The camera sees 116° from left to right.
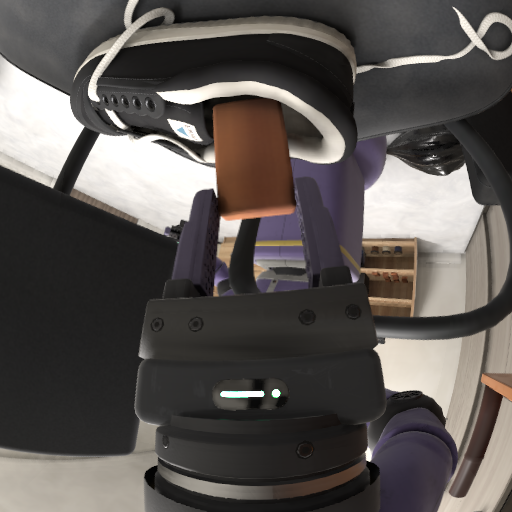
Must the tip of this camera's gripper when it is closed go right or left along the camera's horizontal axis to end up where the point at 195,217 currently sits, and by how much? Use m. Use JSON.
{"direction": "left", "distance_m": 0.027}

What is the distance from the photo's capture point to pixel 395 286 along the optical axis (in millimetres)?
1680

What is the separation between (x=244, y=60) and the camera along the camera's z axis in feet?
0.351

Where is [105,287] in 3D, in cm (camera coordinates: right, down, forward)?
(-20.1, 4.2, 29.4)

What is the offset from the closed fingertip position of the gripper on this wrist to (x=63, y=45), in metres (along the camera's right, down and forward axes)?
(-0.189, -0.176, 0.006)

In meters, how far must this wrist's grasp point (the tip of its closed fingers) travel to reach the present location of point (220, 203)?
0.019

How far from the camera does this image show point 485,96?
120 millimetres

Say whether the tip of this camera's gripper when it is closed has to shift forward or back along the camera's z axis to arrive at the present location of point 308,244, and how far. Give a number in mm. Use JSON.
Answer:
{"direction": "back", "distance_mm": 33}

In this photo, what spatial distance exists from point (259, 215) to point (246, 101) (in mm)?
68

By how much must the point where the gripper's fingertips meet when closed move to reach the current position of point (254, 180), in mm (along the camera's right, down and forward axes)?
(-1, -6, -4)

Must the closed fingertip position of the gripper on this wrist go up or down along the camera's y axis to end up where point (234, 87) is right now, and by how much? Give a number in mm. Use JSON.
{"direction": "up", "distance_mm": 53}

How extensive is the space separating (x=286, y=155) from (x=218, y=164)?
1.40 inches

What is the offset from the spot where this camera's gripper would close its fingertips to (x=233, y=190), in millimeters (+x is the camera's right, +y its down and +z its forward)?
(-11, -1, -3)

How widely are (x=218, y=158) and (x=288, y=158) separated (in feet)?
0.120

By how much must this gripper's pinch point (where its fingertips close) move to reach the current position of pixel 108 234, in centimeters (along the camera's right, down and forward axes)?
(-19.4, 0.3, 16.5)

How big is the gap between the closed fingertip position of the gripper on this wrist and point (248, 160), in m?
0.018

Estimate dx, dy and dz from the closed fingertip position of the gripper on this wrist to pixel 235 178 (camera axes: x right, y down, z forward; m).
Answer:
(-0.010, -0.008, -0.003)

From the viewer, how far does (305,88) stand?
3.84 inches

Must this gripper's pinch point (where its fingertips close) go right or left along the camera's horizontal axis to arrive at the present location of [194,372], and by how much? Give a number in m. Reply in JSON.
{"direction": "left", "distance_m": 0.016}

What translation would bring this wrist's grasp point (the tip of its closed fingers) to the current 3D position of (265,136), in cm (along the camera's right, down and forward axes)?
(0.5, -3.2, -0.3)
